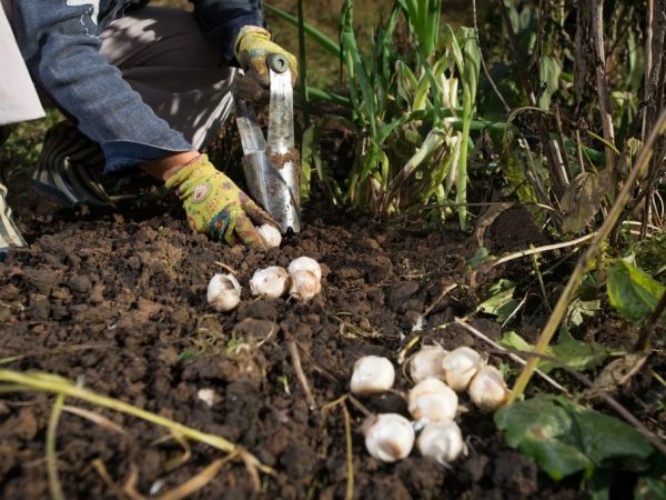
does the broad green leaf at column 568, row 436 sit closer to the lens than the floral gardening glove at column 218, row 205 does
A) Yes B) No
A)

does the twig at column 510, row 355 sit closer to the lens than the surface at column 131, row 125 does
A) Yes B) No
A)

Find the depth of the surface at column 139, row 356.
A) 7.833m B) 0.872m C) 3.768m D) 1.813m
B)

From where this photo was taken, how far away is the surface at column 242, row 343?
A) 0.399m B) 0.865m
B)

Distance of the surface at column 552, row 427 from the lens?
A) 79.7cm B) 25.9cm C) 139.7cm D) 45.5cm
A)

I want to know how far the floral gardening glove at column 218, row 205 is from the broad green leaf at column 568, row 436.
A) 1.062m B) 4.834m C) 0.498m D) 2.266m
C)

